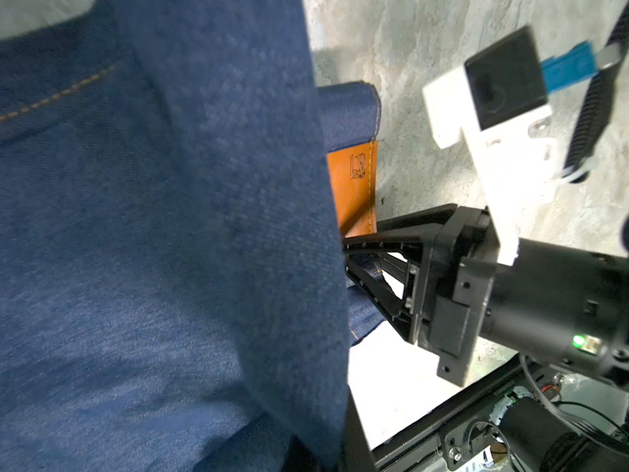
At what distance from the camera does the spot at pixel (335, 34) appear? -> 0.177 meters
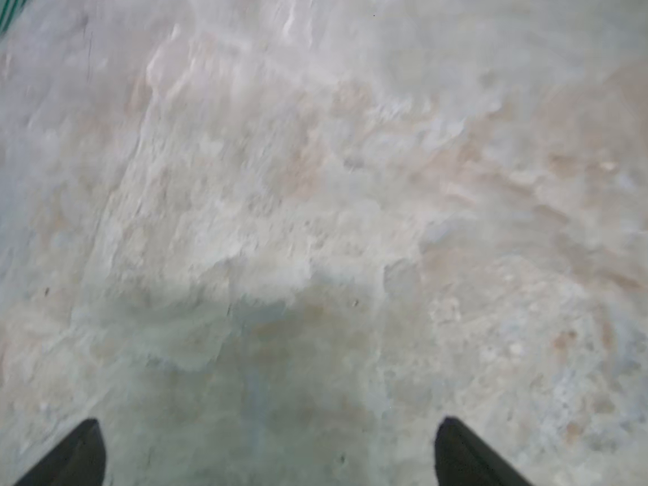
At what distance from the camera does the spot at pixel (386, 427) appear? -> 0.156 meters
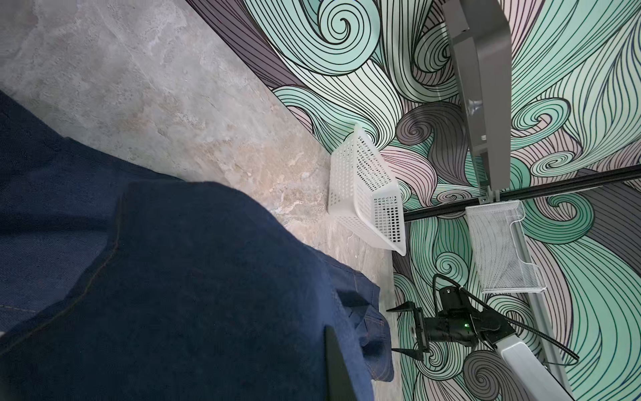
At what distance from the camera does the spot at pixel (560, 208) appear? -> 0.750 meters
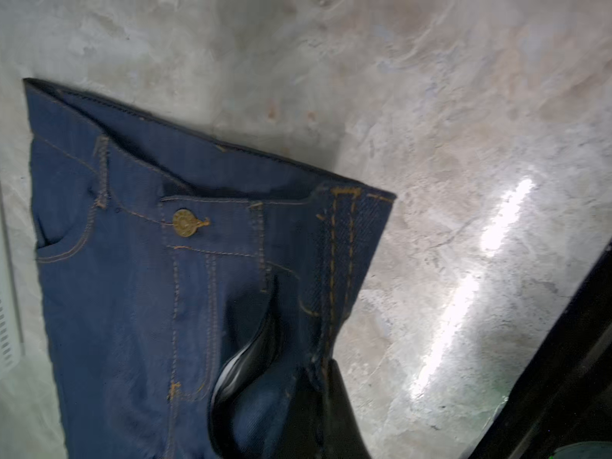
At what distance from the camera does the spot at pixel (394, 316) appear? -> 0.185 meters
